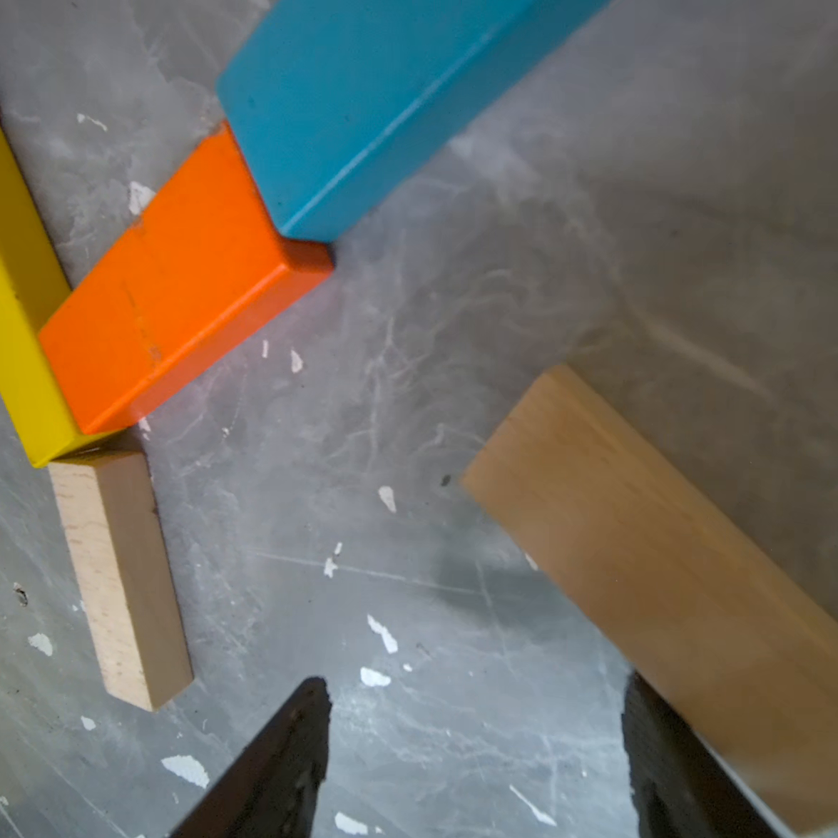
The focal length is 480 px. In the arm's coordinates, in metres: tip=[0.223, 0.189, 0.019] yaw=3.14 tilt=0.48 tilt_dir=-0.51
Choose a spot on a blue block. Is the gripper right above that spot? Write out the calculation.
Blue block: at (354, 81)
Spot straight below the gripper: (501, 653)
Gap right in the picture ≈ -0.021 m
Gap up in the picture ≈ 0.104 m
Picture right, in the arm's axes = (cos(yaw), sin(yaw)) = (cos(3.14), sin(3.14)) = (-1.000, 0.002)
Picture up, in the arm's axes = (-sin(yaw), cos(yaw)) = (-0.002, -1.000)
Move = gap right × picture right + gap up × picture up = -0.021 × (-1.000, 0.002) + 0.104 × (-0.002, -1.000) = (0.021, -0.104) m
New position = tip + move = (0.223, 0.189) + (0.021, -0.104) = (0.244, 0.085) m
Distance to move = √(0.021² + (-0.104)²) = 0.106 m
Lined up (within 0.02 m)? 0.106 ≥ 0.02, so no
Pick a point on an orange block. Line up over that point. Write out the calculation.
Orange block: at (202, 272)
Spot straight below the gripper: (501, 653)
Gap right in the picture ≈ -0.064 m
Gap up in the picture ≈ 0.078 m
Picture right, in the arm's axes = (cos(yaw), sin(yaw)) = (cos(3.14), sin(3.14)) = (-1.000, 0.002)
Picture up, in the arm's axes = (-sin(yaw), cos(yaw)) = (-0.002, -1.000)
Move = gap right × picture right + gap up × picture up = -0.064 × (-1.000, 0.002) + 0.078 × (-0.002, -1.000) = (0.064, -0.078) m
New position = tip + move = (0.223, 0.189) + (0.064, -0.078) = (0.287, 0.111) m
Distance to move = √(0.064² + (-0.078)²) = 0.101 m
Lined up before moving (within 0.02 m)? 0.101 ≥ 0.02, so no
